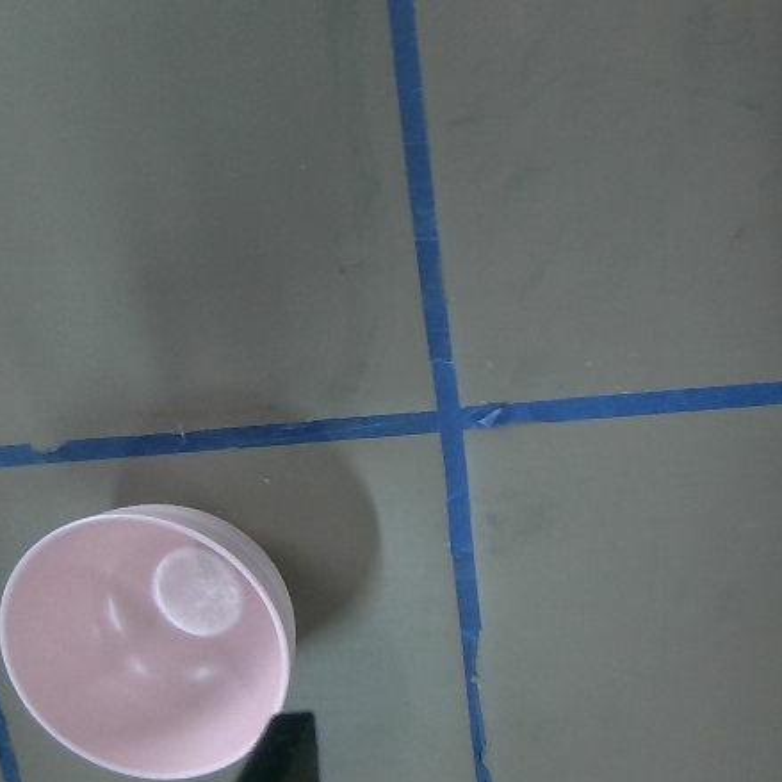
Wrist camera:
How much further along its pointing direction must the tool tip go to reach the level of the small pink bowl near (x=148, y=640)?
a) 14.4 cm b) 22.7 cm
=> b)
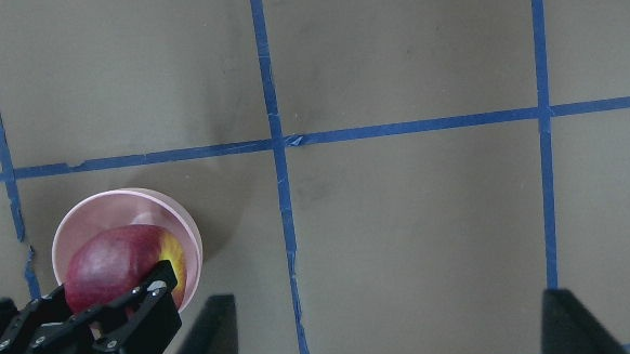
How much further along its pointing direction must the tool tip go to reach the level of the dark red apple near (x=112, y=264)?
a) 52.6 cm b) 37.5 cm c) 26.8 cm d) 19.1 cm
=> d)
